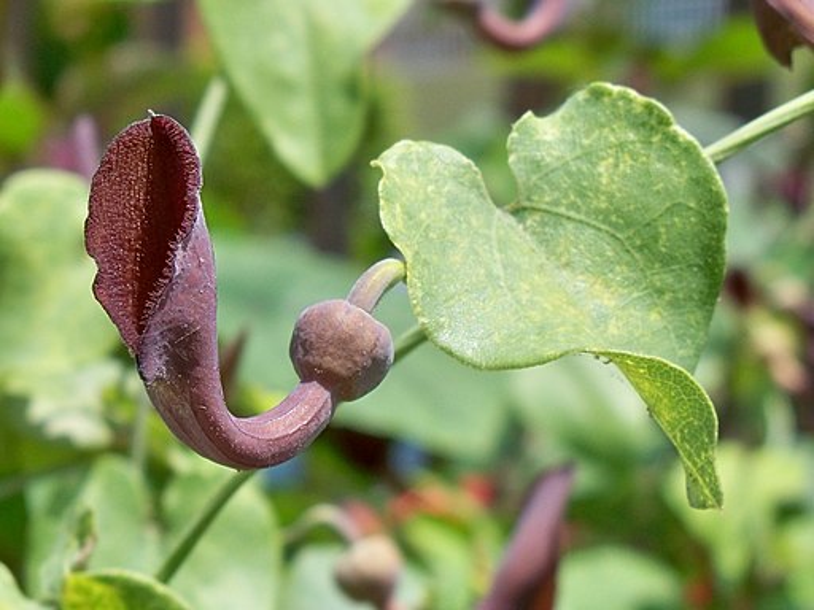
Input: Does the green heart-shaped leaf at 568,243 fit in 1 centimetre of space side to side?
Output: No.
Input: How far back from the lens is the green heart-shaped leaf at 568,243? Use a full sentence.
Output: The z-distance from the camera to the green heart-shaped leaf at 568,243 is 20.0 centimetres.
